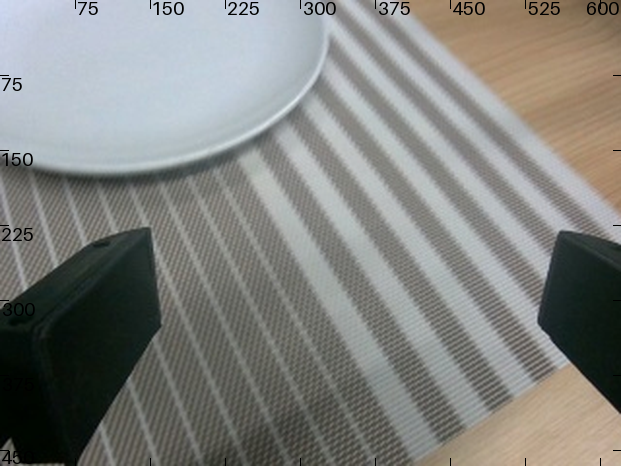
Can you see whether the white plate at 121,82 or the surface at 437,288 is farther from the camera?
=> The white plate at 121,82
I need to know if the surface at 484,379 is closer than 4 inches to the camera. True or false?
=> False
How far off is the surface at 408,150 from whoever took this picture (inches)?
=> ~8.5 inches
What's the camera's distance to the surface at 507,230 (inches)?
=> ~7.6 inches
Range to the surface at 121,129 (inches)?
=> ~8.1 inches
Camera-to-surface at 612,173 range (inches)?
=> ~8.5 inches
